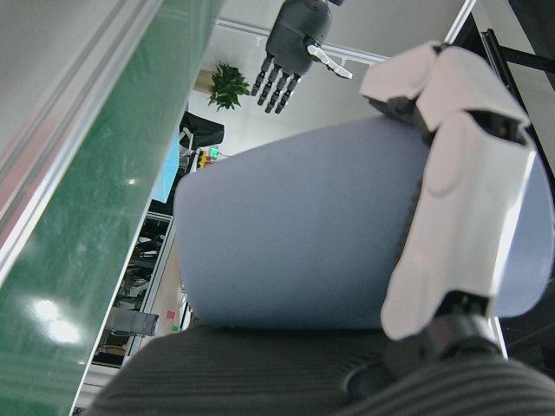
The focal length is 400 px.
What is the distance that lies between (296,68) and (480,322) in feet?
3.06

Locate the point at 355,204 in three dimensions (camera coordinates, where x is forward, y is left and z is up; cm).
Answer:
(13.5, -2.6, 0.2)

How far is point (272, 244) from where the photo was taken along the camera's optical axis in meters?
0.14

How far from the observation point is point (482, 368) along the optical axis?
0.283 ft

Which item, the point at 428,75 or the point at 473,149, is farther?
the point at 428,75

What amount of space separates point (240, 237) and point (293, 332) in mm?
39

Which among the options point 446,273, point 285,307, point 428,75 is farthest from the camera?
point 285,307

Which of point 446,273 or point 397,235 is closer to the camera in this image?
point 446,273

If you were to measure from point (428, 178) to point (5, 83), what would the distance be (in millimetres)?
650

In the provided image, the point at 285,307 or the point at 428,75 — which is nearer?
the point at 428,75

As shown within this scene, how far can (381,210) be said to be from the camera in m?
0.13

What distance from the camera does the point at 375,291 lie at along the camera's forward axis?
5.36 inches

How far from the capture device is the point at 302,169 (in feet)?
0.46

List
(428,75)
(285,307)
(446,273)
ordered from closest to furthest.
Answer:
(446,273), (428,75), (285,307)

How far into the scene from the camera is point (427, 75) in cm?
12.6

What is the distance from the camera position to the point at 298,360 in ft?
0.40

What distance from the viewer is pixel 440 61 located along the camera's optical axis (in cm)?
12.2

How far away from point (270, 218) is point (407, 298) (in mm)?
54

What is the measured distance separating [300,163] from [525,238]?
7.8 cm

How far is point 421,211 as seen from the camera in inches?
4.40

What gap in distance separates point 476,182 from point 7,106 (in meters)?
0.67

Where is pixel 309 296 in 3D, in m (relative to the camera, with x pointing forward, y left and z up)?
(0.165, -0.012, -0.035)

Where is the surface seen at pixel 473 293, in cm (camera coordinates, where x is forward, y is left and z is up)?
(9.8, -4.7, -2.0)
